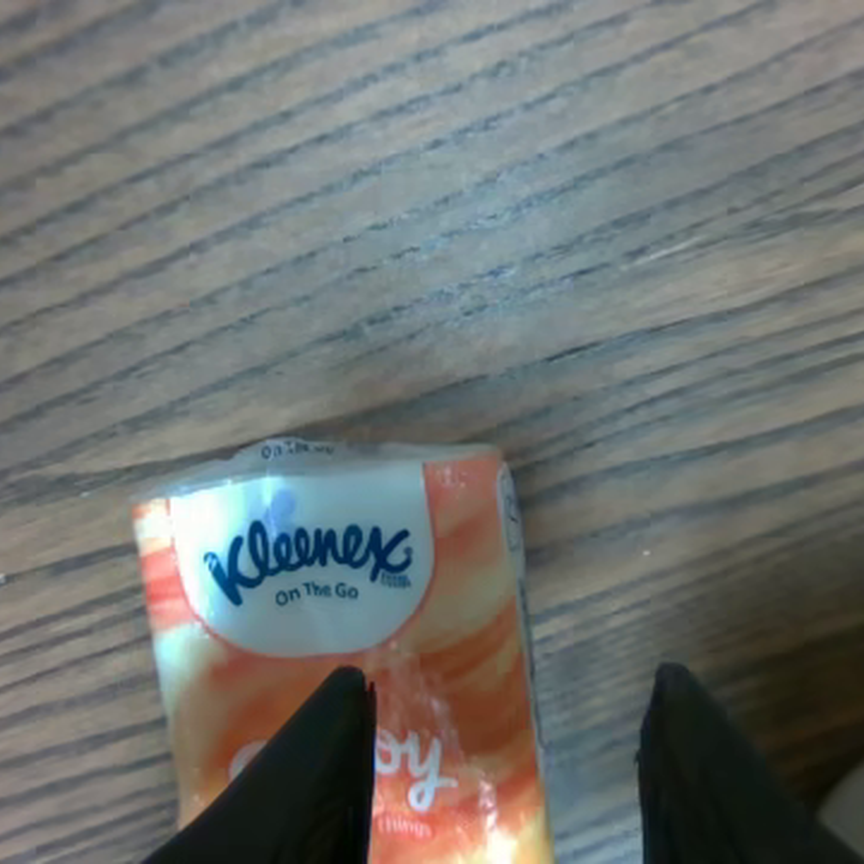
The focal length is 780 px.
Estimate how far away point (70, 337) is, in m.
0.13
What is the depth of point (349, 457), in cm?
11.1
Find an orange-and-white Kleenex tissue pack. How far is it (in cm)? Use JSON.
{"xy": [334, 550], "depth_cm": 10.5}
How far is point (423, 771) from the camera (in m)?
0.11
